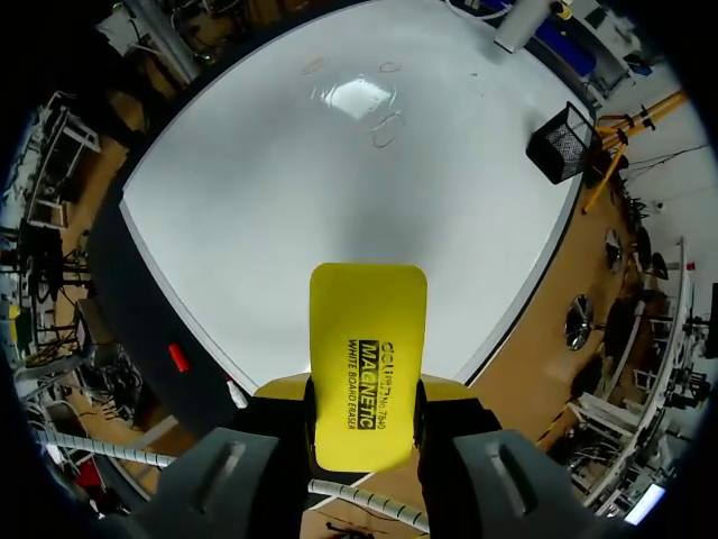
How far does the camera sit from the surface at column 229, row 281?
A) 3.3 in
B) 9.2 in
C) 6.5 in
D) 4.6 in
B
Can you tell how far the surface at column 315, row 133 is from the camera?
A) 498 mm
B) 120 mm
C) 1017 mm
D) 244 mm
D
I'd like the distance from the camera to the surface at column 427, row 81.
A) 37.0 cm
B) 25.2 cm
B
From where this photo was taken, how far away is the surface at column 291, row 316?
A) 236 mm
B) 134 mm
A
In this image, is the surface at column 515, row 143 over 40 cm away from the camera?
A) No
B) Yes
A
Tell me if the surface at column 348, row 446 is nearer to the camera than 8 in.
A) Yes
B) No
A
